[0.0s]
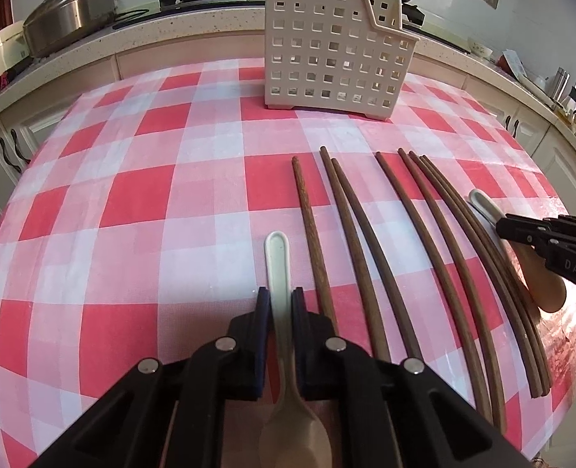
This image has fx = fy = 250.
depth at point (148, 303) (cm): 12.3
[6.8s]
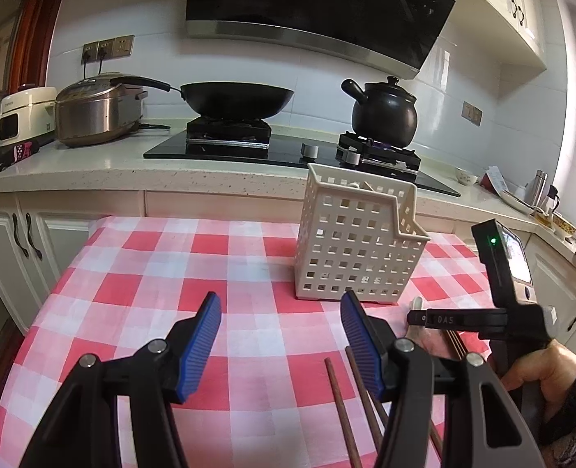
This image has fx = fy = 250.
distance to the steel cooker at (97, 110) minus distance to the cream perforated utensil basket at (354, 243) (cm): 20.9
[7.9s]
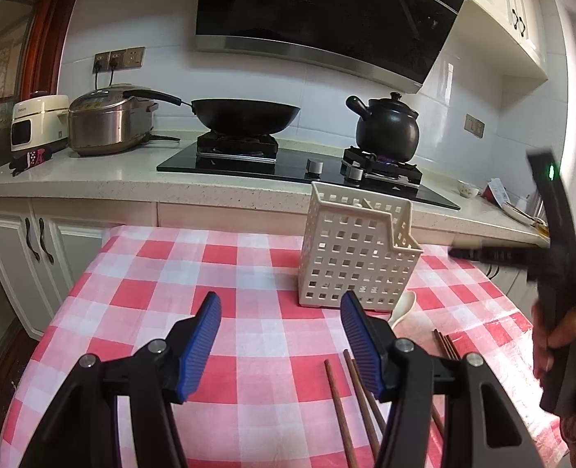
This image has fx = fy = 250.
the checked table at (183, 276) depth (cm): 34.0
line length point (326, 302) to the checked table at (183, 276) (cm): 20.3
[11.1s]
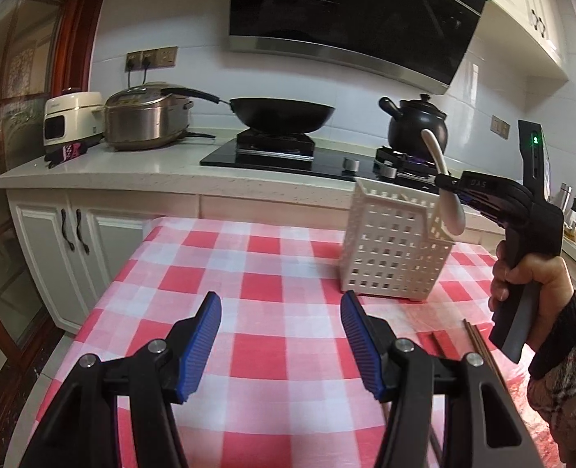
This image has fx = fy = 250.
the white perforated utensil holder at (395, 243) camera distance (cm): 30.1
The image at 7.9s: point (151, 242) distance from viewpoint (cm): 40.1
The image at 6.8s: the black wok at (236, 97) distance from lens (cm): 51.6
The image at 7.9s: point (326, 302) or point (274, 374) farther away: point (326, 302)
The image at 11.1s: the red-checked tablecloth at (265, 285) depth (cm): 34.4
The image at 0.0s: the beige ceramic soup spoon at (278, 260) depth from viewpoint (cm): 14.5
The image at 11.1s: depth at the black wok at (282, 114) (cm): 59.2
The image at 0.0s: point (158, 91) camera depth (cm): 27.2
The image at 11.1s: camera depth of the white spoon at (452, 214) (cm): 27.2
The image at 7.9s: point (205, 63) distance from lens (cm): 78.5
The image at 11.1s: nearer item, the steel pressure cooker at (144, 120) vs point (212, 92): steel pressure cooker at (144, 120)
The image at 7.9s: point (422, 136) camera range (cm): 104.4
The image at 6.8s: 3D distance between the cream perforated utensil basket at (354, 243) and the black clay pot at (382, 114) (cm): 54.8
